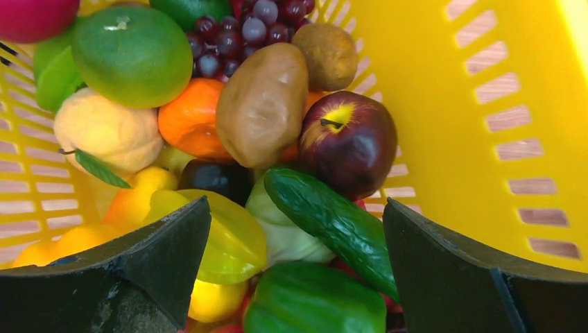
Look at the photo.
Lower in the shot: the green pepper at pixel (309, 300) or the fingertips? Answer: the green pepper at pixel (309, 300)
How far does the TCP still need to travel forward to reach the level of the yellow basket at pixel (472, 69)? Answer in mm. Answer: 56
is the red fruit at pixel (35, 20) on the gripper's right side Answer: no
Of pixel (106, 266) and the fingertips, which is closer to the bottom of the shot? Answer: pixel (106, 266)
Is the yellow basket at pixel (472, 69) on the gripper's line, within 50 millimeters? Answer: no
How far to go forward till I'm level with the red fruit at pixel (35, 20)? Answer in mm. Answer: 118
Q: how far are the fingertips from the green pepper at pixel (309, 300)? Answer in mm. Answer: 67
